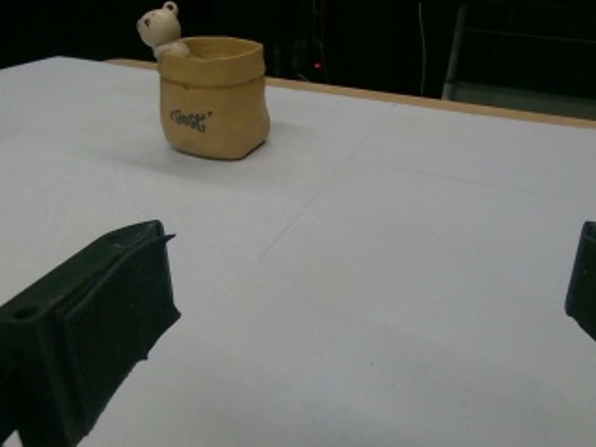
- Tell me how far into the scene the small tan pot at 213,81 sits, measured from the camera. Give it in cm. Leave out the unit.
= 27.9
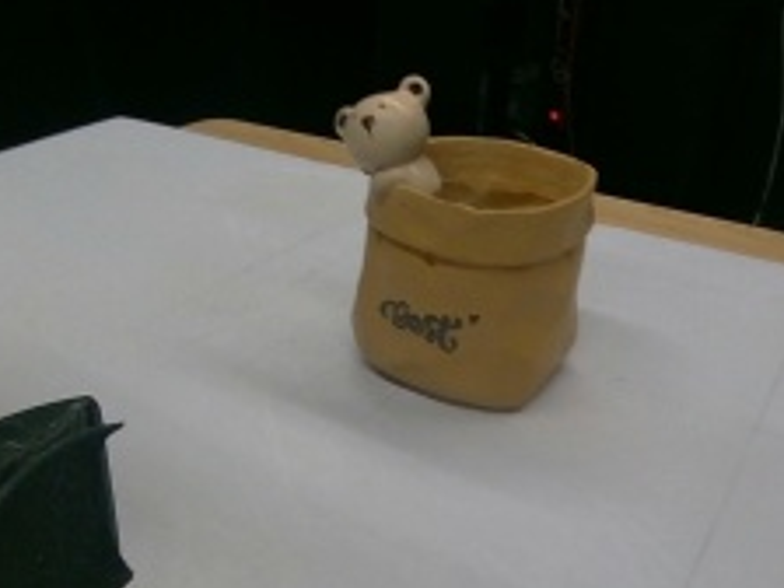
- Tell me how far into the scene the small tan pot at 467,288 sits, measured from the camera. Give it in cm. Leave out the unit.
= 24.6
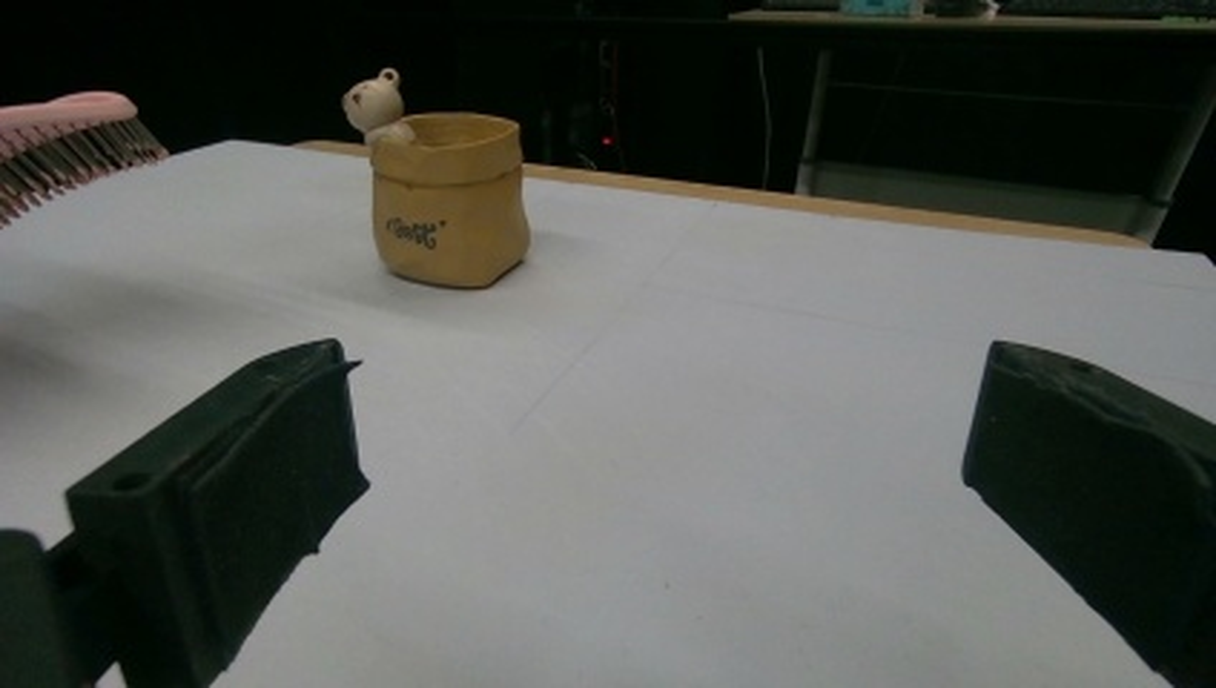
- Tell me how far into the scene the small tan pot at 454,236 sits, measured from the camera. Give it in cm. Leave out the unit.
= 31.6
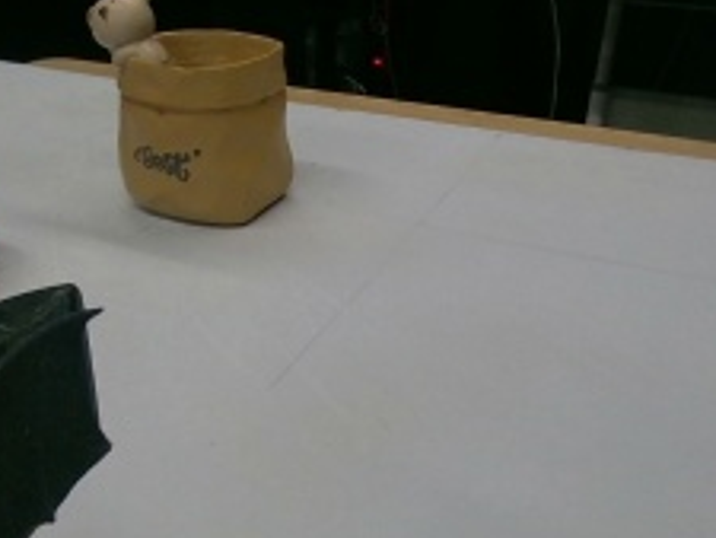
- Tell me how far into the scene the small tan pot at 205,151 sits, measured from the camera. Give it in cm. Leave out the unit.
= 31.2
